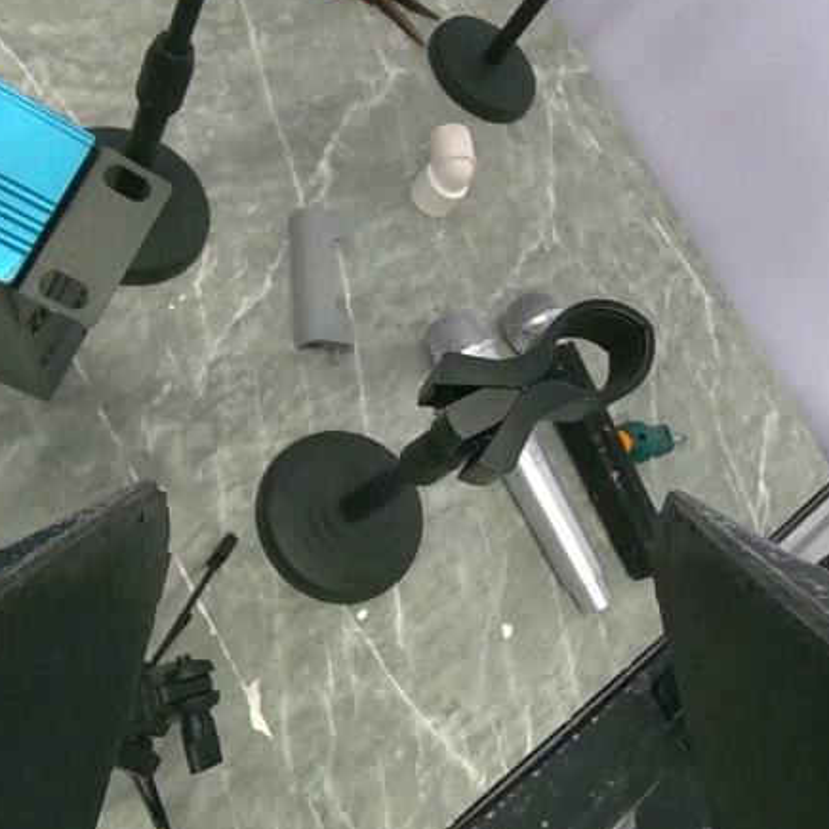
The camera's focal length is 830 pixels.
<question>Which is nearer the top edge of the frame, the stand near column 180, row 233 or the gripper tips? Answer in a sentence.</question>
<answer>The stand near column 180, row 233 is closer to the top edge than the gripper tips.</answer>
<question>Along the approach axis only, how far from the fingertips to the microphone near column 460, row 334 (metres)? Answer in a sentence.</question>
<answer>The approach-axis offset between the TCP and the microphone near column 460, row 334 is 0.323 m.</answer>
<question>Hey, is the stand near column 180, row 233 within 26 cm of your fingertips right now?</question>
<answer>no</answer>
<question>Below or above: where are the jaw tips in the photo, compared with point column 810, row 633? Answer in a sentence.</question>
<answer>In the photo, the jaw tips are above point column 810, row 633.</answer>
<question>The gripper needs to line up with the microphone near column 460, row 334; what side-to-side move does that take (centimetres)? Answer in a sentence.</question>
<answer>The lateral move that lines the hand up with the microphone near column 460, row 334 is 1.4 cm right.</answer>
